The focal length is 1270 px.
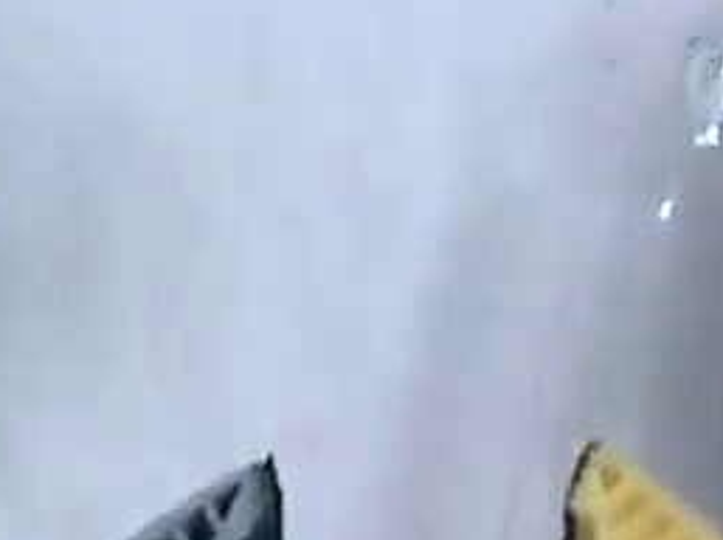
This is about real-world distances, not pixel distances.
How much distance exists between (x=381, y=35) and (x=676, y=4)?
52 millimetres

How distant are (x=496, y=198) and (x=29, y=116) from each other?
0.082m

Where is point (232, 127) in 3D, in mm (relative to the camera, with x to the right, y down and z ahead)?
(-22, -25, 220)

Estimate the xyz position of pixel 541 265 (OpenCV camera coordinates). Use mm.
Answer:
(31, -1, 217)

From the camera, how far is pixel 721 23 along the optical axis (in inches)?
8.79

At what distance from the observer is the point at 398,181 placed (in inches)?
8.63

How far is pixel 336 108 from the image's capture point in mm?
221

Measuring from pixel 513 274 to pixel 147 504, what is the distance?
0.239 ft

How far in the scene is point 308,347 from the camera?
21.5 cm

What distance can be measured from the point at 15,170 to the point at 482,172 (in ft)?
0.264

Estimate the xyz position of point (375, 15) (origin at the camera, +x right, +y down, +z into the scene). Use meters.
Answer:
(0.002, -0.045, 0.223)

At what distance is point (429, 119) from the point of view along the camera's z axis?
0.724 feet

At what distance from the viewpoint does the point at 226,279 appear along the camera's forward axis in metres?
0.216

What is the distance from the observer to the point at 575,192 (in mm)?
219

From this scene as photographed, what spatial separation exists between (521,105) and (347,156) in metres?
0.032

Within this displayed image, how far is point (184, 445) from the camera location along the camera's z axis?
21.2 cm

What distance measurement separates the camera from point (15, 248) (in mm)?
217

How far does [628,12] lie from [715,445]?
77mm
